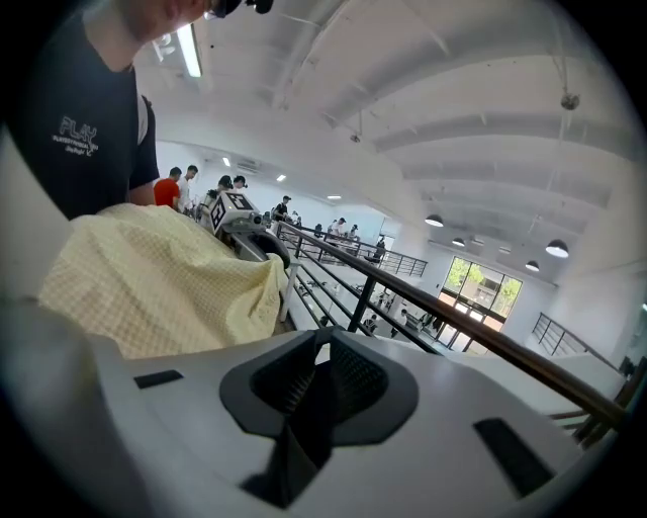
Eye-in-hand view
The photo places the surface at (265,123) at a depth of 256 cm.
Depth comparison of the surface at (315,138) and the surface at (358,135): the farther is the surface at (315,138).
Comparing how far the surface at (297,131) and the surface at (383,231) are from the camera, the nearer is the surface at (297,131).
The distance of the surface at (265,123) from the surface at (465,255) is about 821 cm.
